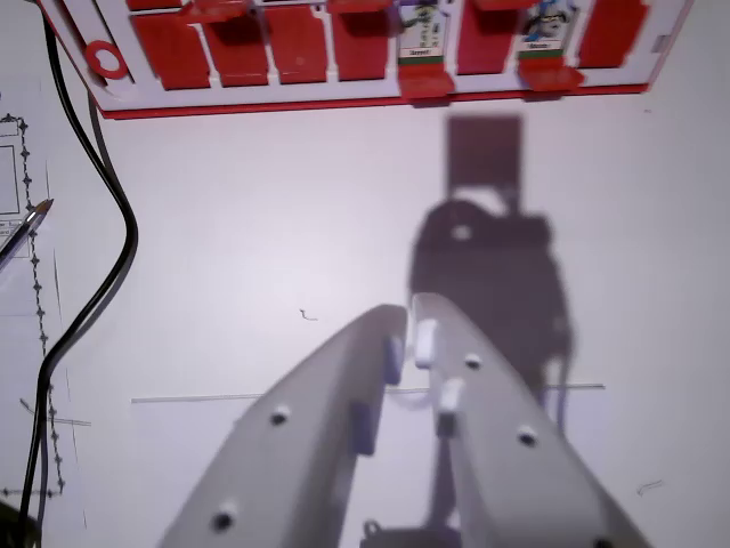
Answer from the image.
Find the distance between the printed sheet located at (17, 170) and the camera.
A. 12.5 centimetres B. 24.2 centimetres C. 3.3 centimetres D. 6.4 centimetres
B. 24.2 centimetres
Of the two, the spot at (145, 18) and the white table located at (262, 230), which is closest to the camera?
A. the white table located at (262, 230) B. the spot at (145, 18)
B. the spot at (145, 18)
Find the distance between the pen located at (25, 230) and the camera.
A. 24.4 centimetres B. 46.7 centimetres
A. 24.4 centimetres
